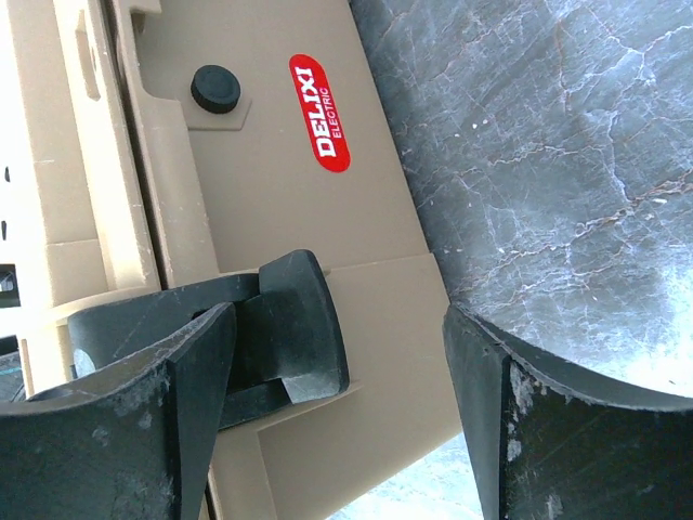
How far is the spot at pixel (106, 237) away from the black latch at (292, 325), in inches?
3.3 in
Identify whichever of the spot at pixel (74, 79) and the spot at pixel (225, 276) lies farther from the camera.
the spot at pixel (74, 79)
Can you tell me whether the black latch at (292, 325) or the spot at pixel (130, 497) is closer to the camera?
the spot at pixel (130, 497)
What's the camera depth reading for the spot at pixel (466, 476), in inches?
11.1 in
